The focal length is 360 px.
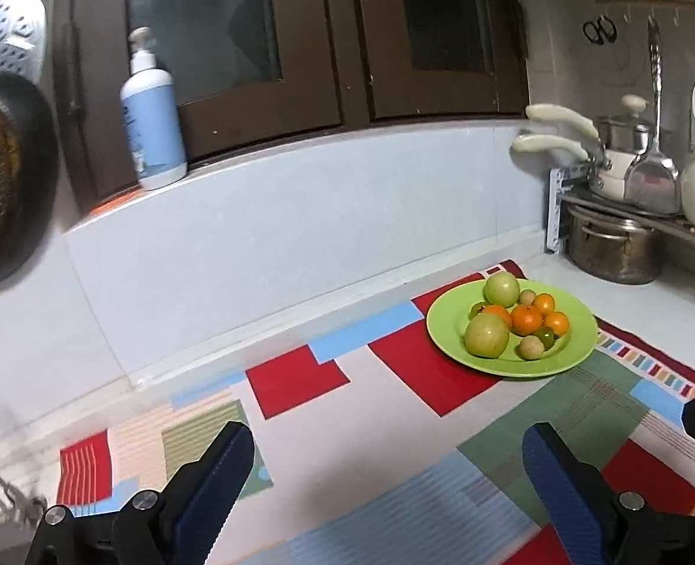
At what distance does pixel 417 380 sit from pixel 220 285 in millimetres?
248

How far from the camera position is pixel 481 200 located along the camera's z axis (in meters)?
0.53

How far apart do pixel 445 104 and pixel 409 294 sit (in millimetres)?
314

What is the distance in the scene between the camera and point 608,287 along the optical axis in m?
0.48

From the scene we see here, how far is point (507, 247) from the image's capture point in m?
0.57

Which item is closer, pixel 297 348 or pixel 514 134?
pixel 297 348

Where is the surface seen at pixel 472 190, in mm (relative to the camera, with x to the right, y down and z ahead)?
(187, -144, 520)

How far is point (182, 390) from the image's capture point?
1.312 ft

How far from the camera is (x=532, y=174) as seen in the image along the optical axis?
1.852 ft

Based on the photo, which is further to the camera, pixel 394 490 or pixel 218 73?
pixel 218 73

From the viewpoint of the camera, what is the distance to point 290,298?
1.476 feet

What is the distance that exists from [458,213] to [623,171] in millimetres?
288

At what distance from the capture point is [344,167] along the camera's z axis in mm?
423

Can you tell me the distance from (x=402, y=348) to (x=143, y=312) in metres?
0.31

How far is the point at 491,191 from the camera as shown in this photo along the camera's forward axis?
21.13 inches

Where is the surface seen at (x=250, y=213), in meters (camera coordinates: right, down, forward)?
(-0.109, -0.079, 0.393)

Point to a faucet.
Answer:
[17,500]

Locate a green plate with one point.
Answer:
(575, 356)

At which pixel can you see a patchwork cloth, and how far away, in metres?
[392, 514], 0.240 metres

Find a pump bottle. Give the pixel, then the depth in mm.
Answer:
(154, 114), 312 mm

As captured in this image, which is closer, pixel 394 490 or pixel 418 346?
pixel 394 490
